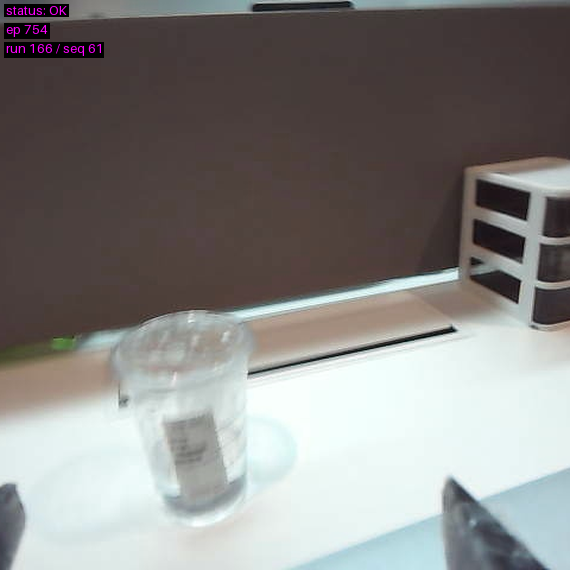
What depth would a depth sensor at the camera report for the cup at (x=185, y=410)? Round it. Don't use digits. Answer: thirty-three centimetres
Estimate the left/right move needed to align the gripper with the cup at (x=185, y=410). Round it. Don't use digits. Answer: left by five centimetres
